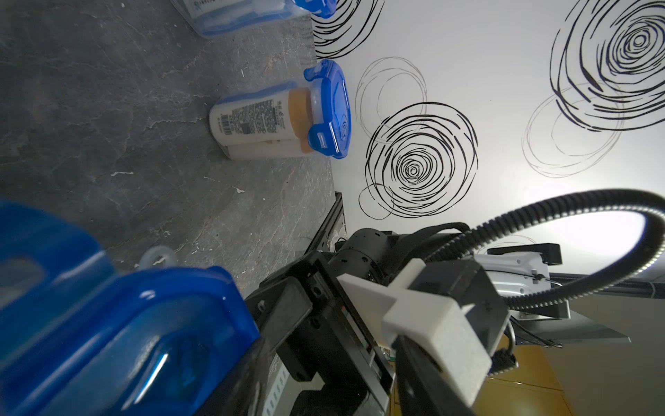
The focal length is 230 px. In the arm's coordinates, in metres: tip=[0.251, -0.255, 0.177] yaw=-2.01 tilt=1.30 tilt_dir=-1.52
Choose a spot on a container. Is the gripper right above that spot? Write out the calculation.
Container: pixel (287, 120)
Where the gripper would land: (330, 342)
Offset right in the image ≈ 0.115 m (as if seen from straight overhead; perspective puts the point's pixel left of the landing spot)
Offset up in the image ≈ 0.134 m
Image right, in the arm's axes = (cos(yaw), sin(yaw)) = (cos(-2.01), sin(-2.01)) = (-0.425, -0.905)
Image up, in the arm's axes = (-sin(yaw), cos(yaw)) = (0.905, -0.425)
Move = offset right × image right + offset up × image up = 0.115 × (-0.425, -0.905) + 0.134 × (0.905, -0.425) = (0.072, -0.161) m
Goal = tip + move = (0.251, -0.255) + (0.072, -0.161) = (0.323, -0.416) m
Length of the move = √(0.072² + (-0.161)²) = 0.176 m
Lined up (within 0.02 m)? 0.176 ≥ 0.02, so no
